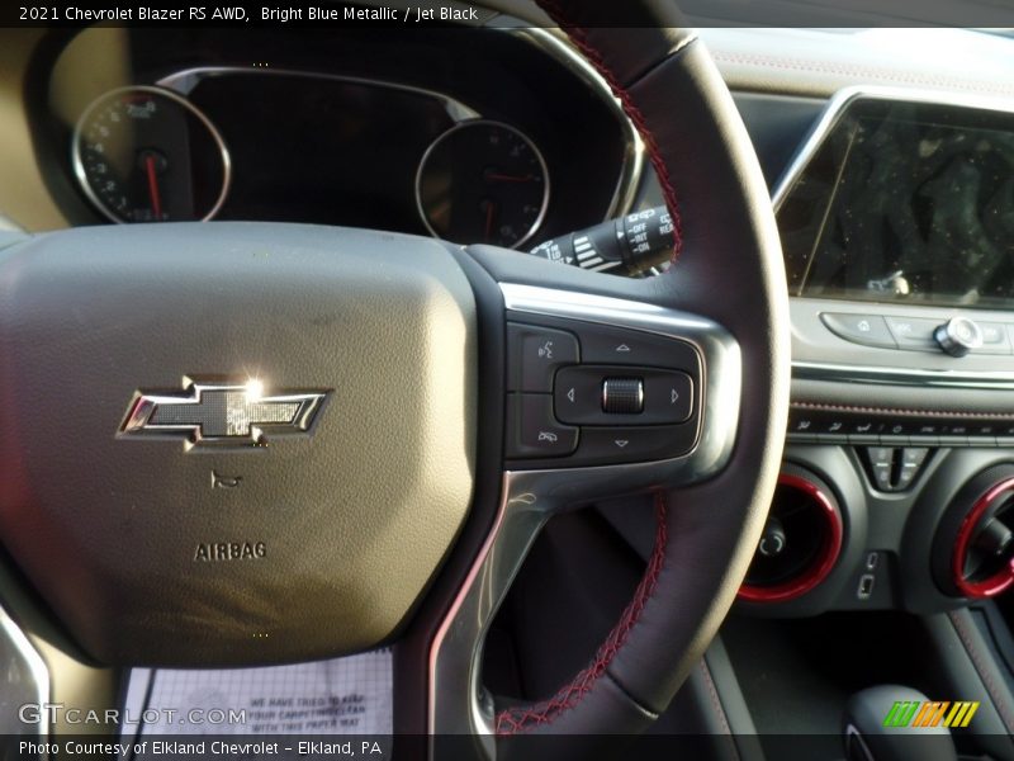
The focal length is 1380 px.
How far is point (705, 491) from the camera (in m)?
0.520
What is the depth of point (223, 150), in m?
0.839
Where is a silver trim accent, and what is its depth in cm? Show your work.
Position in the image: (565, 492)
Edges: (432, 751), (687, 317)
Span in pixels = √((687 - 432)² + (751 - 317)²) = 503 px
Real span ≈ 18.9 cm
Distance from the camera = focal length × real span / span in pixels = 1380 × 18.9 / 503 = 51.9 cm
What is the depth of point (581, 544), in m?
0.714
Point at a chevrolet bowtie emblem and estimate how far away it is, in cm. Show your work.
Position in the image: (222, 415)
Edges: (123, 422), (318, 410)
Span in pixels = √((318 - 123)² + (422 - 410)²) = 195 px
Real span ≈ 6.9 cm
Distance from the camera = focal length × real span / span in pixels = 1380 × 6.9 / 195 = 48.8 cm
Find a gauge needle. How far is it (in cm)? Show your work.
Position in the image: (154, 187)
Edges: (148, 155), (159, 220)
Span in pixels = √((159 - 148)² + (220 - 155)²) = 66 px
Real span ≈ 4.0 cm
Distance from the camera = focal length × real span / span in pixels = 1380 × 4.0 / 66 = 83.6 cm
